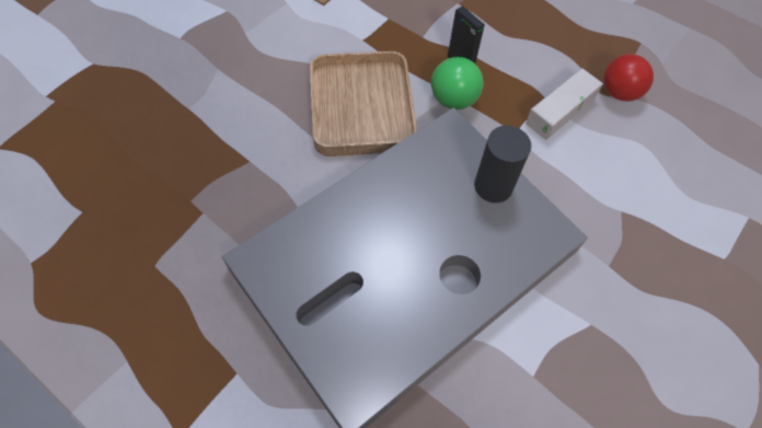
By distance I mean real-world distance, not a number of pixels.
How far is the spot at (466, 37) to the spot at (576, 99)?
0.103 metres
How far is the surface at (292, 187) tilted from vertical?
90 degrees
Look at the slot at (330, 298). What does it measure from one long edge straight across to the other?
0.015 metres
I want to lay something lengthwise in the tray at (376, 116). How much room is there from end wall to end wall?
0.091 metres
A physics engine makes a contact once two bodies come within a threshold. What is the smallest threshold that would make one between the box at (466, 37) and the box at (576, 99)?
0.068 metres
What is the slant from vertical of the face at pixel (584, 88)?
89 degrees
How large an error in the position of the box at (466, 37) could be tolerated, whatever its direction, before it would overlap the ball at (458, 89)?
0.009 metres
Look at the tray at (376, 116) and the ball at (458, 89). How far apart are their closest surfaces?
0.017 metres
